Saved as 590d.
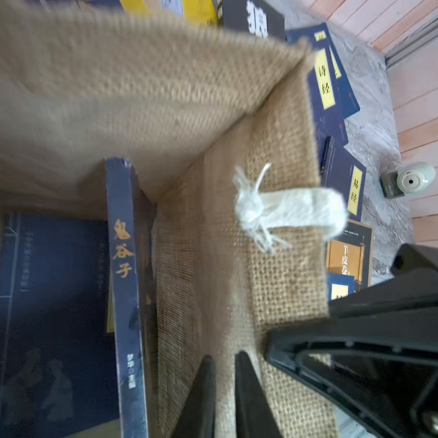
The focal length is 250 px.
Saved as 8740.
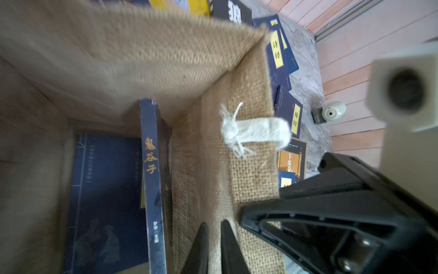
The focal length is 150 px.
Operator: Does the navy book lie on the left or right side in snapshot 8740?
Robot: left
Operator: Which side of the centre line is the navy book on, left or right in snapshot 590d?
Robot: left
